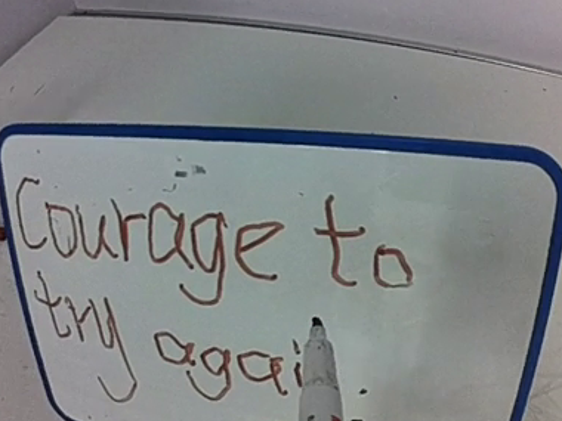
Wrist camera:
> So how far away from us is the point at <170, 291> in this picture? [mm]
Approx. 253 mm.
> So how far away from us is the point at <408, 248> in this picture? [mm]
Approx. 208 mm.
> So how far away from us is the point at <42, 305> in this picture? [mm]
Approx. 288 mm.
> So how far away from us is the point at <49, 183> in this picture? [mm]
Approx. 253 mm.
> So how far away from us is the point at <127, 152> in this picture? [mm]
Approx. 232 mm.
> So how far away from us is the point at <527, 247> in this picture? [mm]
Approx. 192 mm.
